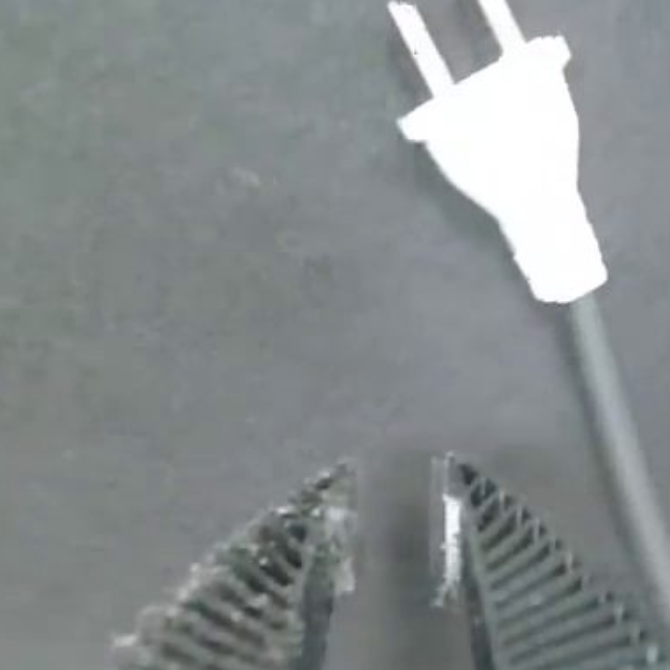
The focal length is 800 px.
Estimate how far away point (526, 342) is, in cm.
14.6
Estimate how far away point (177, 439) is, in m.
0.14
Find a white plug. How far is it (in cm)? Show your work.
Pixel: (499, 129)
Opposite edges: (428, 151), (576, 126)
Size in the image = √((576 − 428)² + (151 − 126)²) = 150 px
Physical size ≈ 2.4 cm
Distance from the camera = focal length × physical size ÷ size in the image = 800 × 2.4 ÷ 150 = 12.8 cm
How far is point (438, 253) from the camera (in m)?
0.14
